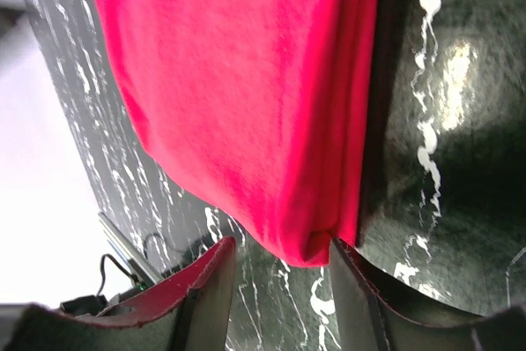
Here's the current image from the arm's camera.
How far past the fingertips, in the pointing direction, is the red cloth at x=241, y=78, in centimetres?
5.9

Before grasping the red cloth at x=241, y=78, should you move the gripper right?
no

